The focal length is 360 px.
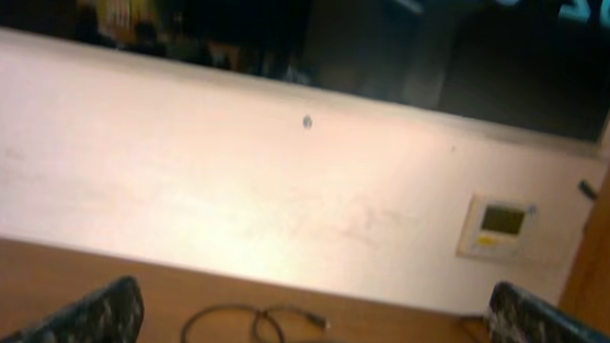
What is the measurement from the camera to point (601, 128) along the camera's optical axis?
66.9 centimetres

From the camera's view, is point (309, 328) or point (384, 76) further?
point (384, 76)

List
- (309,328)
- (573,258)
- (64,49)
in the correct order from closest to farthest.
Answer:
(309,328) < (64,49) < (573,258)

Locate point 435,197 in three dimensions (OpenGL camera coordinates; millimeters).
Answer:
(251, -51, -674)

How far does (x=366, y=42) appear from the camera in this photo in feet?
2.109

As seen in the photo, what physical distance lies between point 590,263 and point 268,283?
630 mm

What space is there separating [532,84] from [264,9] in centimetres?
51.9

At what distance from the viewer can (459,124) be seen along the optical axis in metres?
0.662

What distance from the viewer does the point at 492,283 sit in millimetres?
709

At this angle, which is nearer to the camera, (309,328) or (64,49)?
(309,328)

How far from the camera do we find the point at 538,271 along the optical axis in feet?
2.290

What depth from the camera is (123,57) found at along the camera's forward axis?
2.109ft

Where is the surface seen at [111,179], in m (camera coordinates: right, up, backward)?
(-0.369, -0.015, -0.688)

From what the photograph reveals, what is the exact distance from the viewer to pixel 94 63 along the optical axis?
0.643 m

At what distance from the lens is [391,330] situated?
634 mm

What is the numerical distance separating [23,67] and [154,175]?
294 mm

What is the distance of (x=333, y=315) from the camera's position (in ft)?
2.126

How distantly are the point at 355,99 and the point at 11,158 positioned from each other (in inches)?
25.83

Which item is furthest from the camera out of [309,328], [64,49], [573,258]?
[573,258]

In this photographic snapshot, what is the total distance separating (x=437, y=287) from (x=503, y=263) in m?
0.139

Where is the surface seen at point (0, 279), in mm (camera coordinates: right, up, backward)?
(-491, -175, -587)

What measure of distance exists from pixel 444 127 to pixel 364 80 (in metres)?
0.173
